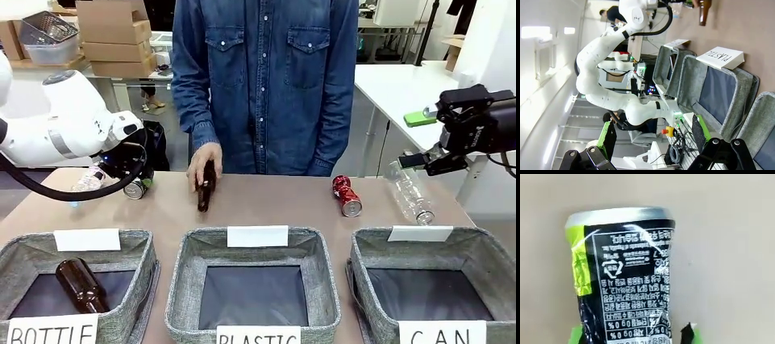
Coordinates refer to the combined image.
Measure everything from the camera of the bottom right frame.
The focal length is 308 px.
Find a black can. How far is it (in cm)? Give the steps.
Pixel: (625, 319)
Opposite edges: (583, 332), (670, 326)
Size in pixels = √((670 − 583)² + (332 − 326)²) = 87 px
True size ≈ 3.7 cm
Depth = focal length × true size / size in pixels = 308 × 3.7 / 87 = 13.1 cm
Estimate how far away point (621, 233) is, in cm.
12.0
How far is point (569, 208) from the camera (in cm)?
15.9
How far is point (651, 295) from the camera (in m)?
0.127
